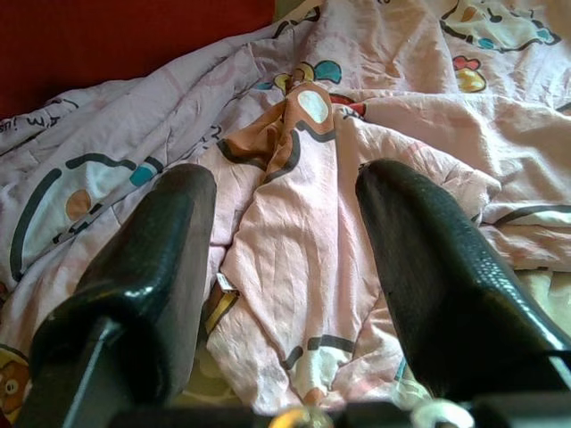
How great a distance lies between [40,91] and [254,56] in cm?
30.2

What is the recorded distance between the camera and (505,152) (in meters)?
0.392

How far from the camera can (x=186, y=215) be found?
0.228 ft

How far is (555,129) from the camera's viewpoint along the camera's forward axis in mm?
392

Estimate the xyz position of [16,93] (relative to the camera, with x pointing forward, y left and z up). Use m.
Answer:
(0.411, 0.305, 0.136)

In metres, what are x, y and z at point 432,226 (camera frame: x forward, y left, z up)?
(0.064, -0.027, -0.003)

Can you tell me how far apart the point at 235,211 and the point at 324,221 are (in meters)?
0.084

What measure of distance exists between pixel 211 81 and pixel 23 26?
0.718ft

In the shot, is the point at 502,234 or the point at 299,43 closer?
the point at 502,234

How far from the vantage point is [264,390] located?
0.924 feet

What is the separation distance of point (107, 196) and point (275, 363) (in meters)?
0.258

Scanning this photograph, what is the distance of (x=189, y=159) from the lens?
0.436 meters

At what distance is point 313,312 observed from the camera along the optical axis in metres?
0.314

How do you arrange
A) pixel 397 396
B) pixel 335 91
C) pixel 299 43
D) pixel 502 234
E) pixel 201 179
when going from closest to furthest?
pixel 201 179, pixel 397 396, pixel 502 234, pixel 335 91, pixel 299 43

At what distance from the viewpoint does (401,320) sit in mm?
78

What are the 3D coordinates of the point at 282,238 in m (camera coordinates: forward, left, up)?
(0.324, 0.000, -0.025)

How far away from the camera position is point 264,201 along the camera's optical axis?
339 millimetres

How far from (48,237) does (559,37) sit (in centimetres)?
83.4

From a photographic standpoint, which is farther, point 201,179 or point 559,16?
point 559,16

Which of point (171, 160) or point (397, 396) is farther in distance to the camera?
point (171, 160)

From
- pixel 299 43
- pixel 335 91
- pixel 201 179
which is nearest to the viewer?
pixel 201 179

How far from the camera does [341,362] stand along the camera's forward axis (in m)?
0.304

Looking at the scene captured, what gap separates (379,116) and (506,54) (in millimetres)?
331
